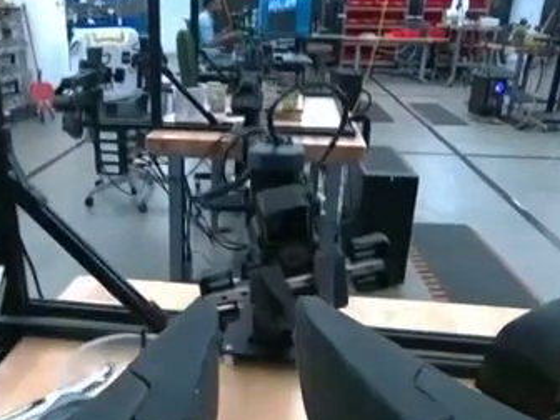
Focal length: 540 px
farther from camera: the surface at (174, 92) than the surface at (34, 89)? Return JSON. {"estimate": false}
Say whether the surface at (384, 137) sits closer to the lens than the surface at (410, 57) does. Return JSON. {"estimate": true}
Tell me: the surface at (350, 355) or the surface at (477, 65), which is nearer the camera? Return JSON. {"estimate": "surface at (350, 355)"}
Along the viewing direction, how far away is the surface at (59, 160) in m? Return JSON. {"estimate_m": 4.25}
